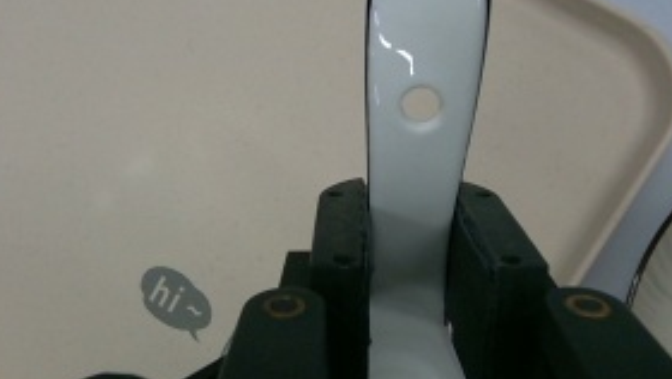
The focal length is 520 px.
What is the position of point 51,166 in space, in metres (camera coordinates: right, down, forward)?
(-0.117, -0.009, 0.220)

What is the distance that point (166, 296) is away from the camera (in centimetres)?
19.8

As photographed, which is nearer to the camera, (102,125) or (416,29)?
(416,29)

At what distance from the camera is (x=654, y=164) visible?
6.70 inches

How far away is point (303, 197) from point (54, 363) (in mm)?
113

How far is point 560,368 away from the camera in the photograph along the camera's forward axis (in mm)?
62

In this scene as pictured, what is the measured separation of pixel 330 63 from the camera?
0.209m

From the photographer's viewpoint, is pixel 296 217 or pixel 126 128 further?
pixel 126 128

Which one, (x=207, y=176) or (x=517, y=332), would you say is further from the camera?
(x=207, y=176)

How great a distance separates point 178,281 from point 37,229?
6.6 centimetres

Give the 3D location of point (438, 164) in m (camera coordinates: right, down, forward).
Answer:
(0.017, -0.004, 0.088)

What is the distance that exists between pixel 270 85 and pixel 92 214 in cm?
8.8

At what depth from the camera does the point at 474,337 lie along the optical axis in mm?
79

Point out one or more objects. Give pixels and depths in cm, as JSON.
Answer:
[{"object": "white ceramic spoon", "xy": [416, 145], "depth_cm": 8.7}]

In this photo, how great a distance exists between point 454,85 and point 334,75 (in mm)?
129

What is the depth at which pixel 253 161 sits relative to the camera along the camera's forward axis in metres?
0.205

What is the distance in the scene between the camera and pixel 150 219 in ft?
0.679

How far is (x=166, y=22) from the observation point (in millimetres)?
227
